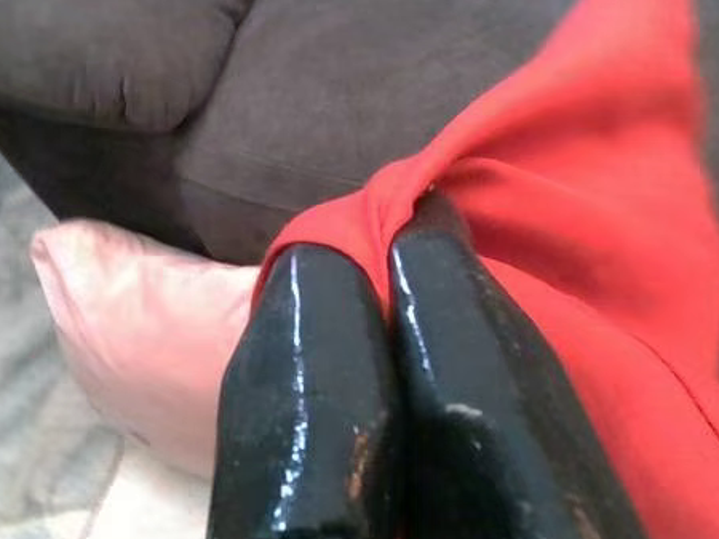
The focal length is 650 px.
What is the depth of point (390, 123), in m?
0.480
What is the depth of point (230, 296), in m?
0.552
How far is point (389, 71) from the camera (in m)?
0.496
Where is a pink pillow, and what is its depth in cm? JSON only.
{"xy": [150, 315], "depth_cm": 56.2}
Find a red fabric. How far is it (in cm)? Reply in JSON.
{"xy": [572, 175], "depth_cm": 11.5}
